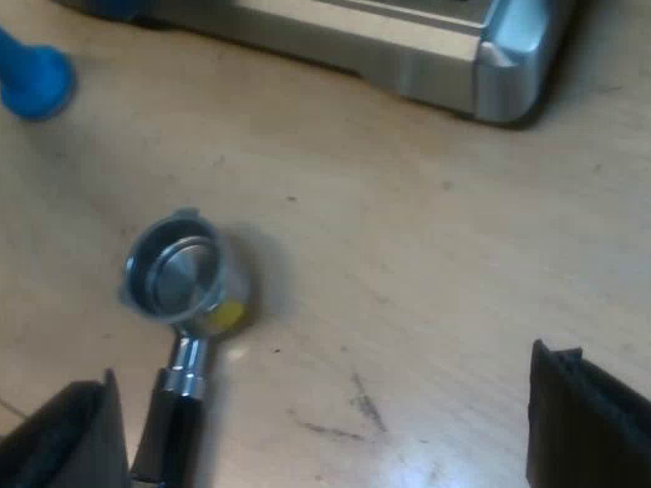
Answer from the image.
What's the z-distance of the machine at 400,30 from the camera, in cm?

Around 36.7 cm

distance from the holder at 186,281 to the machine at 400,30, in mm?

Around 166 mm

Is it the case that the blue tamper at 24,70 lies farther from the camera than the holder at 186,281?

Yep

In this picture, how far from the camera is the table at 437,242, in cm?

Around 38.4 cm

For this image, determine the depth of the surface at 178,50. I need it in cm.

Around 47.6 cm

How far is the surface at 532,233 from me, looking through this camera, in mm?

Around 371 mm

